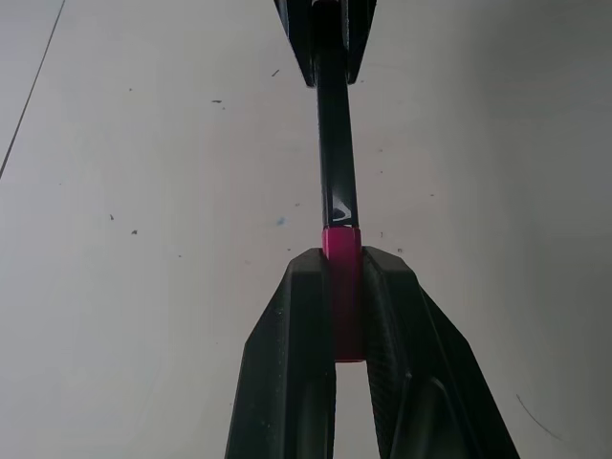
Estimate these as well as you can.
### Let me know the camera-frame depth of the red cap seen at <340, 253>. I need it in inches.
Close to 3.6 inches.

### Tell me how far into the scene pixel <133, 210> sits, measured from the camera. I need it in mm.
187 millimetres, roughly.

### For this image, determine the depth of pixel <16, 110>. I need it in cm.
I'd estimate 26.1 centimetres.

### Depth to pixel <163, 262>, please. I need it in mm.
Depth: 169 millimetres.

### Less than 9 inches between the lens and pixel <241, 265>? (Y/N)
Y.

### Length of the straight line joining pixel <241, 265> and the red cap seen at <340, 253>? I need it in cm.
Somewhere around 7.4 centimetres.

